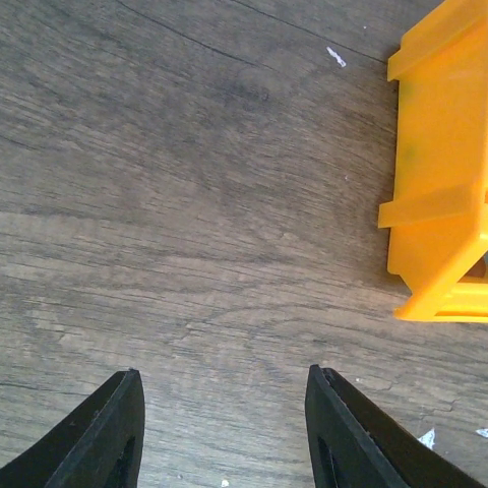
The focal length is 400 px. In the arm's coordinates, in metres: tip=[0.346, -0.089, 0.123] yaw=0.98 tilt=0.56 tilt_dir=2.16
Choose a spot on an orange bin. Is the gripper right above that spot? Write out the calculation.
Orange bin: at (453, 61)
Where the gripper would land: (175, 332)
Error right in the image ≈ 0.128 m
Error up in the image ≈ 0.130 m
Image right, in the arm's axes = (cos(yaw), sin(yaw)) = (cos(0.98), sin(0.98)) = (0.557, 0.830)
Image up, in the arm's axes = (-sin(yaw), cos(yaw)) = (-0.830, 0.557)
Move = error right × image right + error up × image up = 0.128 × (0.557, 0.830) + 0.130 × (-0.830, 0.557) = (-0.037, 0.179) m
Target = tip + move = (0.346, -0.089) + (-0.037, 0.179) = (0.309, 0.090) m
Distance to move = √((-0.037)² + 0.179²) = 0.183 m
Lined up (within 0.02 m)? 0.183 ≥ 0.02, so no
